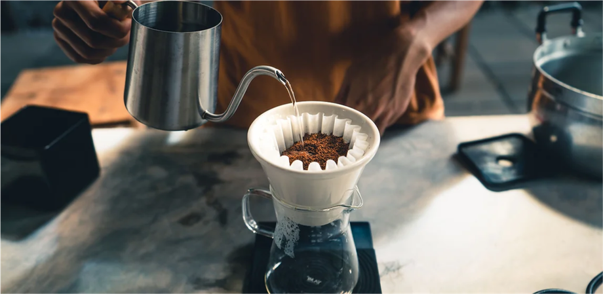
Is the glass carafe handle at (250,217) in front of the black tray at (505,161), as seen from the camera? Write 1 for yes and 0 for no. 1
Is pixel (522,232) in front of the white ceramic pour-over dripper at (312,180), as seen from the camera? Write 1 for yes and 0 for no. 0
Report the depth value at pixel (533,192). 0.721 metres
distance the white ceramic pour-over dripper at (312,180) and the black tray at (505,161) 0.350 metres
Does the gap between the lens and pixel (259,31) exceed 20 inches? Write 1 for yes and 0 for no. 1
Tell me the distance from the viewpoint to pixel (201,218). 0.687 metres
